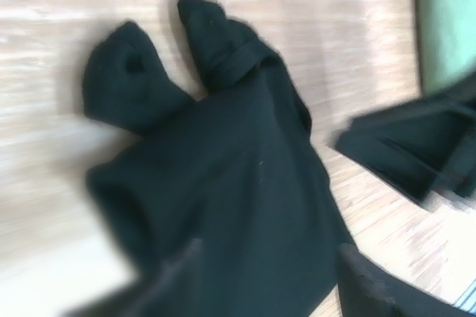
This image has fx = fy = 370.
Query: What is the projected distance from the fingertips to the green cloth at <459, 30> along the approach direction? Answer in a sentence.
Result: To be level with the green cloth at <459, 30>, the gripper must still advance 33.7 cm.
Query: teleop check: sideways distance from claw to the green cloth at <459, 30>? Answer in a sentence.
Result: Compared with the fingertips, the green cloth at <459, 30> sits off to the side by 21.2 cm right.
